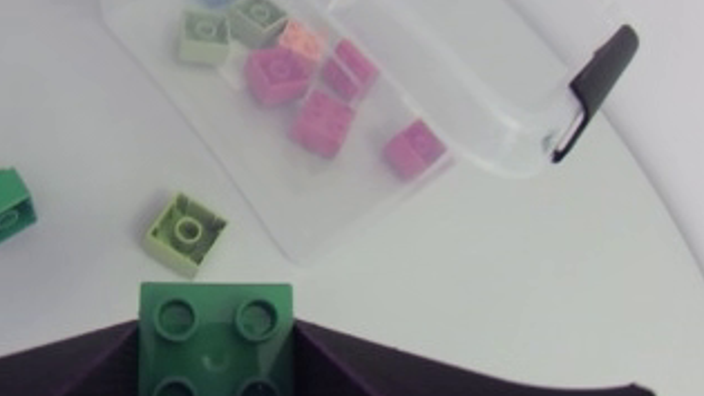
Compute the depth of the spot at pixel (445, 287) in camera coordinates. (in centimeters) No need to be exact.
32 cm, roughly.
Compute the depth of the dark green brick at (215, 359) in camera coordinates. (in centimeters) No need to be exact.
9 cm, roughly.
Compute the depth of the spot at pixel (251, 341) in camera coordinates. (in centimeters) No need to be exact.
9 cm, roughly.
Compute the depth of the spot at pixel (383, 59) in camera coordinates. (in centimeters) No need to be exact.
14 cm, roughly.
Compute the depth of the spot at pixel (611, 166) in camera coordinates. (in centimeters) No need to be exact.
49 cm, roughly.
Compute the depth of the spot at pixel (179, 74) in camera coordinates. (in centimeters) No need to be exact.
27 cm, roughly.
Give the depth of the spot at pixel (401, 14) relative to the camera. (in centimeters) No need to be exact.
The spot at pixel (401, 14) sits about 13 cm away.
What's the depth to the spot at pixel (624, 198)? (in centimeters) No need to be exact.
47 cm, roughly.
